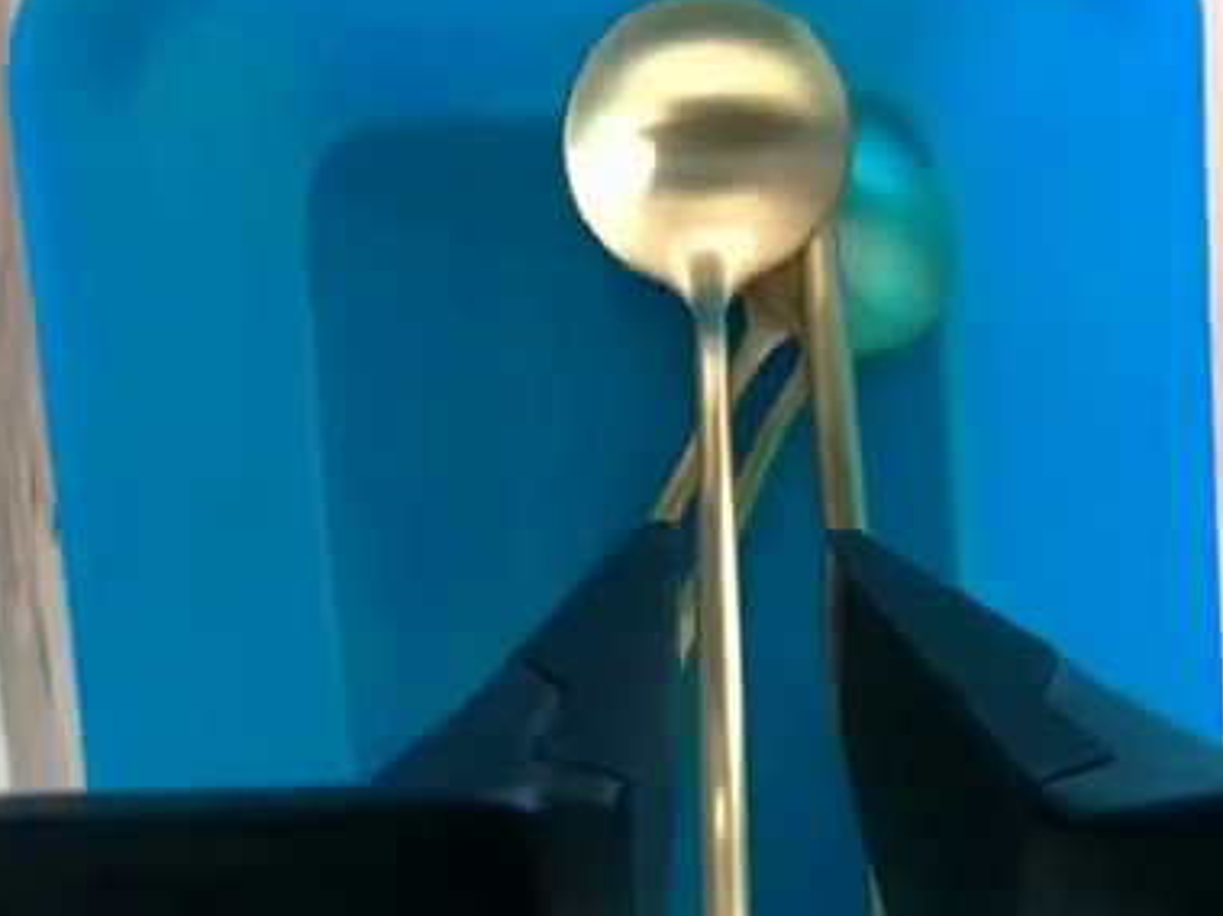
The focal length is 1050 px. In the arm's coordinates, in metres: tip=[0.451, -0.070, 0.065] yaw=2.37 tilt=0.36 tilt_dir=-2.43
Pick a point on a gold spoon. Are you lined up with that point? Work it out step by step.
Gold spoon: pixel (708, 130)
Spot straight below the gripper: (725, 503)
Gap right in the image ≈ -0.005 m
Gap up in the image ≈ 0.050 m
Image right, in the arm's axes = (cos(yaw), sin(yaw)) = (cos(2.37), sin(2.37)) = (-0.717, 0.697)
Image up, in the arm's axes = (-sin(yaw), cos(yaw)) = (-0.697, -0.717)
Move = gap right × image right + gap up × image up = -0.005 × (-0.717, 0.697) + 0.050 × (-0.697, -0.717) = (-0.031, -0.039) m
New position = tip + move = (0.451, -0.070) + (-0.031, -0.039) = (0.420, -0.109) m
Length of the move = √((-0.031)² + (-0.039)²) = 0.050 m
Lined up (within 0.02 m)? 0.050 ≥ 0.02, so no
